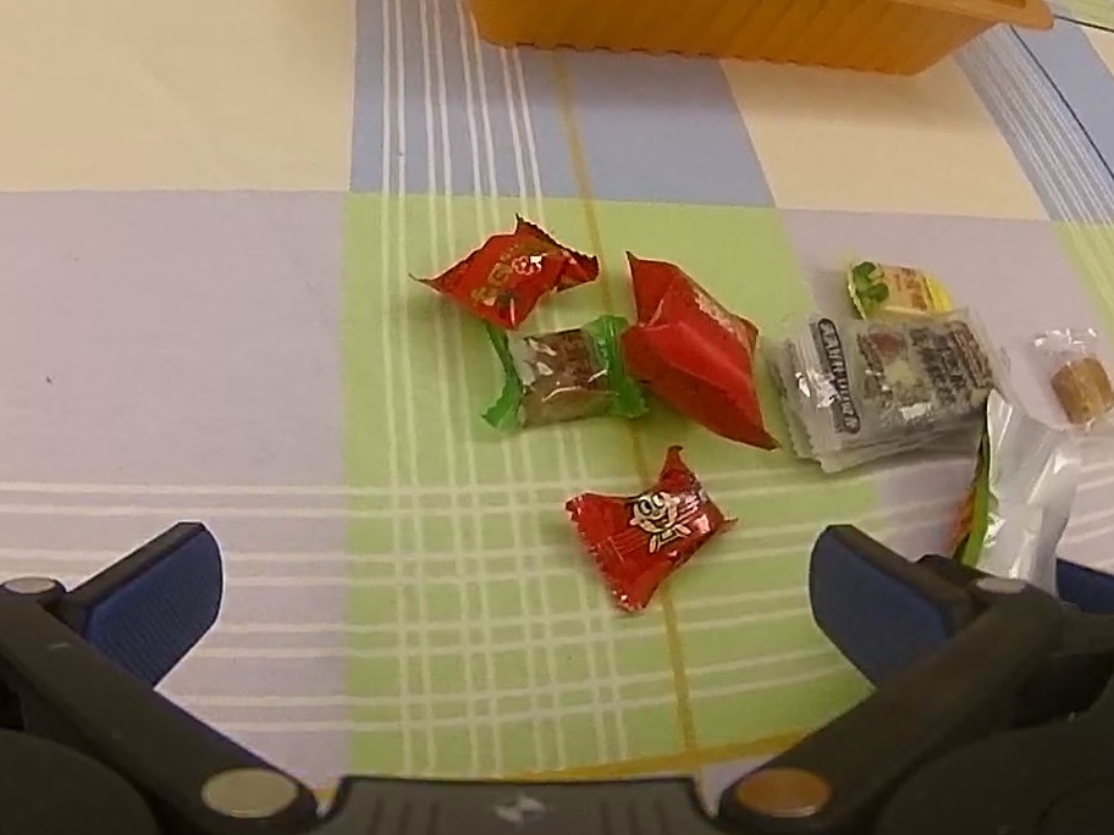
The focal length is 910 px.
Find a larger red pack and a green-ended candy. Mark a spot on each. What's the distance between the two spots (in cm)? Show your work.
Larger red pack: pixel (693, 349), depth ≈ 22.2 cm
Green-ended candy: pixel (561, 376), depth ≈ 23.5 cm
Offset across the image ≈ 3.3 cm
Depth offset = 23.5 - 22.2 = 1.3 cm
Total distance = √(offset across the image² + depth offset²) = √(3.3² + 1.3²) = 3.5 cm
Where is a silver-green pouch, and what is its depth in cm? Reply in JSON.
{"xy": [1024, 479], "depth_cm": 23.5}
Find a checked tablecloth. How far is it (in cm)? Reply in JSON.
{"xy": [114, 148], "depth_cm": 26.8}
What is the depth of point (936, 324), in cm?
26.6
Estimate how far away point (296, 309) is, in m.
0.247
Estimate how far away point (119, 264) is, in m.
0.244
